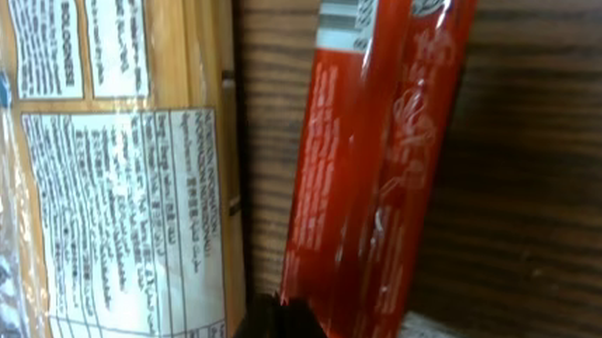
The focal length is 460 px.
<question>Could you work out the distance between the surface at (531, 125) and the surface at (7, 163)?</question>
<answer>4.5 in</answer>
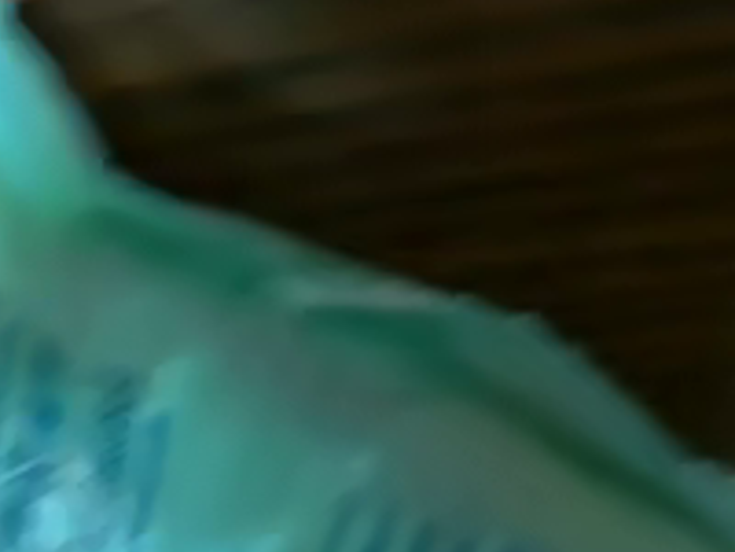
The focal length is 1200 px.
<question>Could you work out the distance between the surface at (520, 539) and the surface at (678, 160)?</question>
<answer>1.3 in</answer>
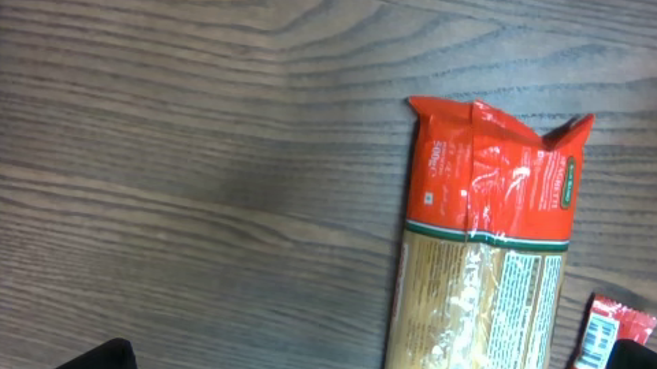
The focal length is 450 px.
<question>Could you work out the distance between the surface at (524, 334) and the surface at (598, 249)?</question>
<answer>2.8 in</answer>
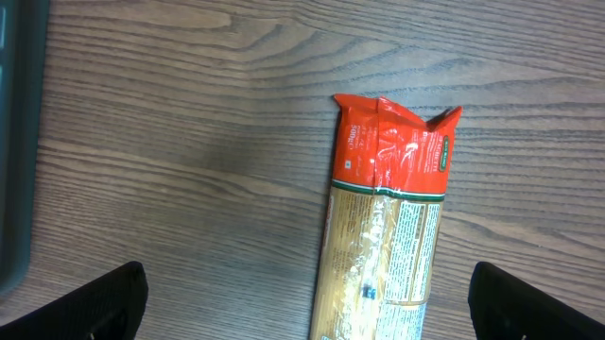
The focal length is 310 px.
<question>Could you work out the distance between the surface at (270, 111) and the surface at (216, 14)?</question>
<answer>3.3 in</answer>
